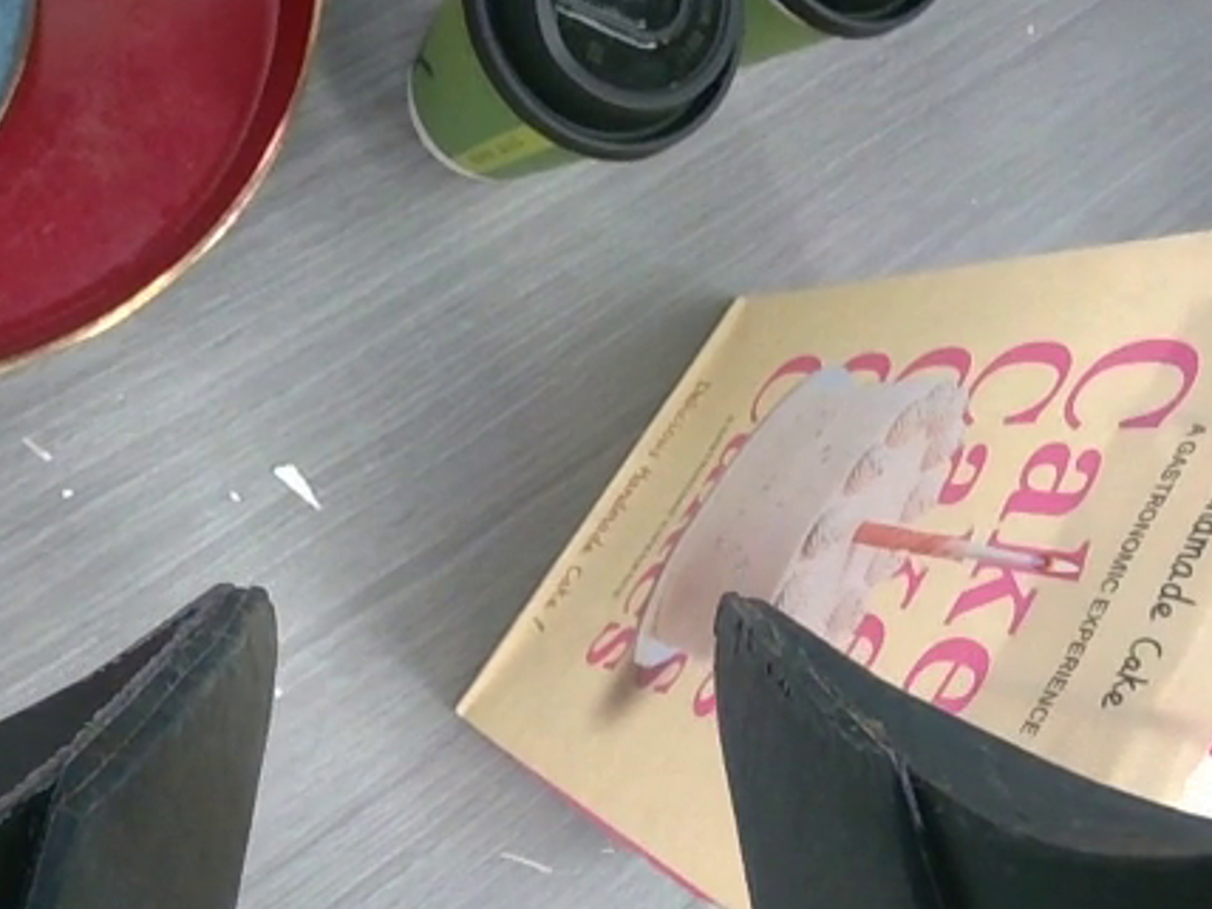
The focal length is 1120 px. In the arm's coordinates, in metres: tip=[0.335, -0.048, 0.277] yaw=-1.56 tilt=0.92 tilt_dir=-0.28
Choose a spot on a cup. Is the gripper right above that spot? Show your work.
Cup: pixel (590, 21)
Going straight down, the gripper lands at: (228, 517)
Offset right in the picture: about 0.082 m
Offset up in the picture: about 0.141 m
Picture right, in the arm's axes = (cos(yaw), sin(yaw)) = (cos(-1.56), sin(-1.56)) = (0.011, -1.000)
Picture up, in the arm's axes = (-sin(yaw), cos(yaw)) = (1.000, 0.011)
Move = offset right * picture right + offset up * picture up = 0.082 * (0.011, -1.000) + 0.141 * (1.000, 0.011) = (0.142, -0.080) m
New position = tip + move = (0.335, -0.048) + (0.142, -0.080) = (0.477, -0.128) m
Length of the move = sqrt(0.142^2 + (-0.080)^2) = 0.163 m
Lined up (within 0.02 m)? 0.163 >= 0.02, so no
